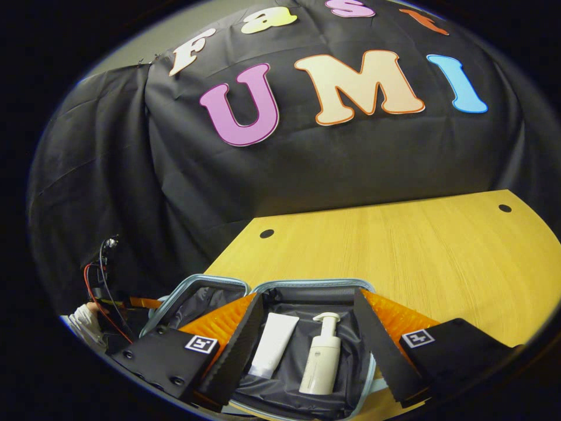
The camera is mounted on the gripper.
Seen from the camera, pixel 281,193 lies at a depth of 72.1 cm.
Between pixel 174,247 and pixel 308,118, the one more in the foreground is pixel 308,118.
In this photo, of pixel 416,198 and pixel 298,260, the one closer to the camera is pixel 298,260.
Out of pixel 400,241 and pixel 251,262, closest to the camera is pixel 400,241.
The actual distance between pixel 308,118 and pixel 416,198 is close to 51.9 cm.
